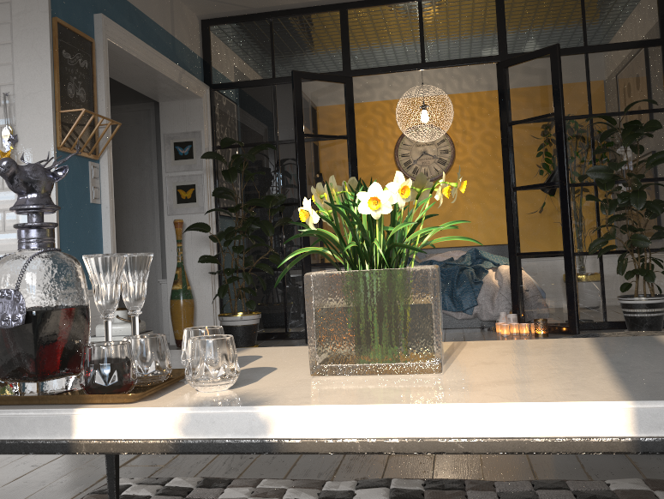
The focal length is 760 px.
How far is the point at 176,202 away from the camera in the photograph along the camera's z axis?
6.84m

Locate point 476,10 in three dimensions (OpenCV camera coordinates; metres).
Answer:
(1.26, -2.08, 6.59)

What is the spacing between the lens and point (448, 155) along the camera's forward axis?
30.2ft

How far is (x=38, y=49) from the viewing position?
4.20 m

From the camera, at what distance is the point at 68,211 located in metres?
4.33

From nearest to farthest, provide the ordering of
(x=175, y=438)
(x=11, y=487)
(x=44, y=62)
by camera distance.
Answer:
(x=175, y=438), (x=11, y=487), (x=44, y=62)

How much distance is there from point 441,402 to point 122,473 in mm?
1920

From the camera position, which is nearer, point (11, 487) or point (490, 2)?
point (11, 487)

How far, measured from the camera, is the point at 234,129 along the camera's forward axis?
693 cm

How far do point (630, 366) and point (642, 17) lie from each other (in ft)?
19.5

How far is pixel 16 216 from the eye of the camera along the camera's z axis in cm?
422

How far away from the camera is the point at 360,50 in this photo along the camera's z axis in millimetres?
6752

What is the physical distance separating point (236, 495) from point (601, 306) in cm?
489

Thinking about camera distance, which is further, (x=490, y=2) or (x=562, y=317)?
(x=490, y=2)

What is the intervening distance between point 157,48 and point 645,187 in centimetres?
395

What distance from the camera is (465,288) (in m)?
6.98

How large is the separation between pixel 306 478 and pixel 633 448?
1.67 m

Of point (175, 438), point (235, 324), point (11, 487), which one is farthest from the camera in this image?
point (235, 324)

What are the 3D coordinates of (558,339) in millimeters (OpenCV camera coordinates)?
(477, 190, 1632)

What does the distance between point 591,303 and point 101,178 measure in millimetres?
4099

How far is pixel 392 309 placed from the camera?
1238 mm

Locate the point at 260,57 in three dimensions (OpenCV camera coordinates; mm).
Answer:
(-654, -1768, 6892)

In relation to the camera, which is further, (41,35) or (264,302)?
(264,302)
